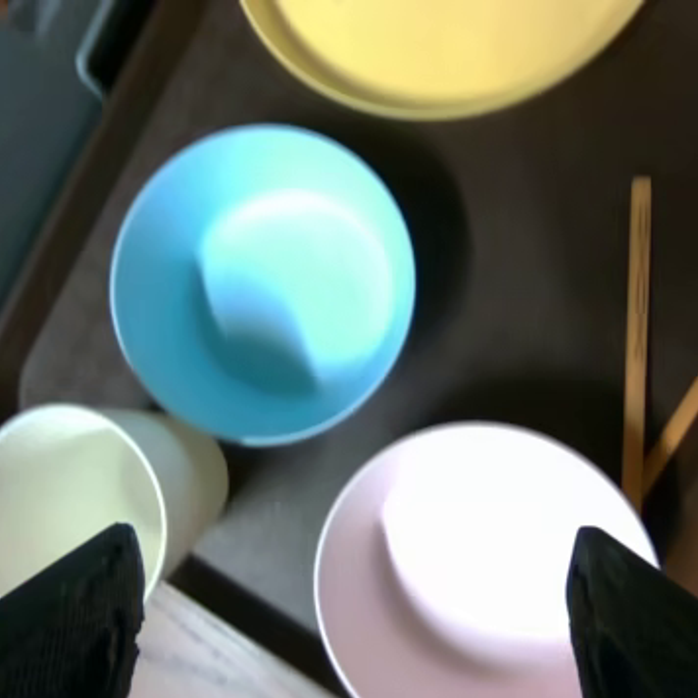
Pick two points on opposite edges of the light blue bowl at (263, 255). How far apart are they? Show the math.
Real size ≈ 12.1 cm
Edge pixels: (193, 424), (334, 142)
Size in the image = √((334 - 193)² + (424 - 142)²) = 315 px
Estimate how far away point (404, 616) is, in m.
0.266
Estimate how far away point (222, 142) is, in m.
0.243
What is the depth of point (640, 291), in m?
0.257
